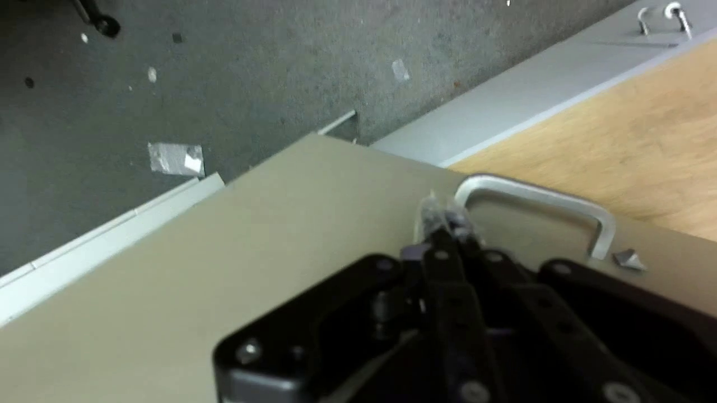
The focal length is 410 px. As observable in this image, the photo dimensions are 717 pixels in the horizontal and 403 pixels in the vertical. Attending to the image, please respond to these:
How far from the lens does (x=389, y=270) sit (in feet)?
0.38

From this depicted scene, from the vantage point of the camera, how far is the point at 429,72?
1.40m

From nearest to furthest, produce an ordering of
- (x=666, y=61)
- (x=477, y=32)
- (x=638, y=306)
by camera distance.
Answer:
(x=638, y=306)
(x=666, y=61)
(x=477, y=32)

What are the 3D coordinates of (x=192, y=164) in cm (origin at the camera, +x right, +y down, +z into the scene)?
(-72.2, -15.8, 175.9)

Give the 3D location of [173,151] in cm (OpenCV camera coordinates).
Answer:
(-80.7, -21.4, 176.1)

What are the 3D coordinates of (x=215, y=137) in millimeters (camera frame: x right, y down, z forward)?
(-599, -264, 1682)

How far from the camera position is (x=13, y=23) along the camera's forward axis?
5.715 ft

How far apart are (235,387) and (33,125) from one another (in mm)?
2393

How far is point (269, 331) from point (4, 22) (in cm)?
237.1

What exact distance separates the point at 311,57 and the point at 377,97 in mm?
279

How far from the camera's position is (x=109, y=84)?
68.00 inches

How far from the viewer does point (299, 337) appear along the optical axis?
91mm

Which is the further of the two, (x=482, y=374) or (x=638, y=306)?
(x=638, y=306)

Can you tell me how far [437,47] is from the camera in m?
1.36

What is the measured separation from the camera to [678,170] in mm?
426

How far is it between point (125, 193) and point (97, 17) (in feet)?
2.45

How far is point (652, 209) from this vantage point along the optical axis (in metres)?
0.44

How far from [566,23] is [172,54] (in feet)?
4.63

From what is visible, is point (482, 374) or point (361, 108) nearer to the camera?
point (482, 374)

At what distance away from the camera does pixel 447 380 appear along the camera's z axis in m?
0.07

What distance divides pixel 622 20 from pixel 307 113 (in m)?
1.01

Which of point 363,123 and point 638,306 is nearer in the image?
point 638,306

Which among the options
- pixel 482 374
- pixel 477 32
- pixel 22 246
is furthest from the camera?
pixel 22 246
